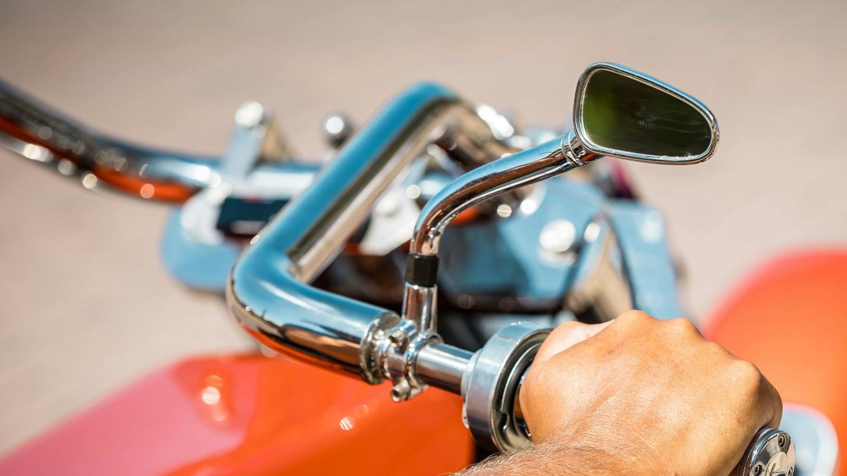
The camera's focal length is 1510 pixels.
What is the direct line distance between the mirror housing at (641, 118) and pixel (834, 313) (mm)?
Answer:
639
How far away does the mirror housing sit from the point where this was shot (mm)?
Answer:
862
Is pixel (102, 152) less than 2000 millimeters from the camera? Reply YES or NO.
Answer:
YES
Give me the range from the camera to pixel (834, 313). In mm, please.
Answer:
1456
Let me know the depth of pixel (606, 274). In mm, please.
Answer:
1074
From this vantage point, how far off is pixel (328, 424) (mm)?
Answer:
1093
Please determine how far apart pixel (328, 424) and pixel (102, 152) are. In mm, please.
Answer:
273
